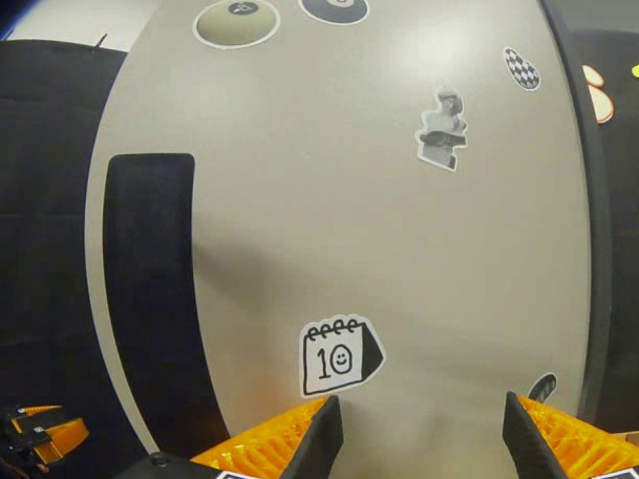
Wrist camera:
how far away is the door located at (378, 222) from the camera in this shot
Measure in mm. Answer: 157
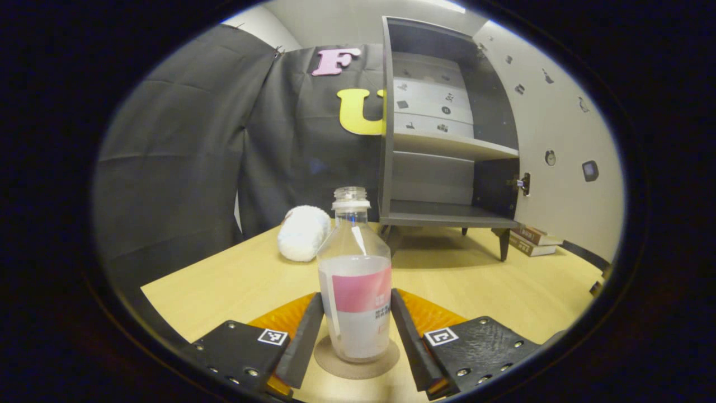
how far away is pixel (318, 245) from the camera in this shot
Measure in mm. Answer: 434
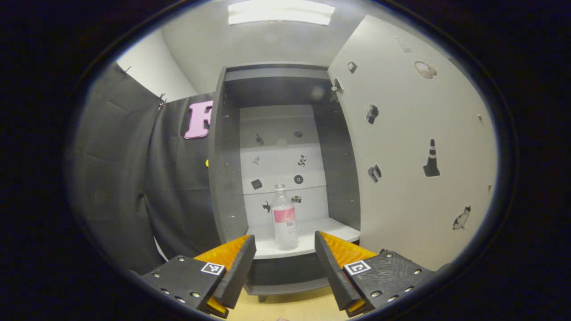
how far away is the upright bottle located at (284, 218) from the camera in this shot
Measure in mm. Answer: 326
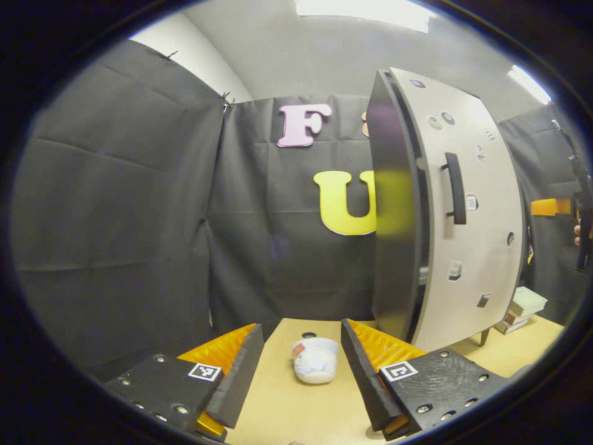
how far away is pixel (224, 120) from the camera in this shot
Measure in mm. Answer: 1030
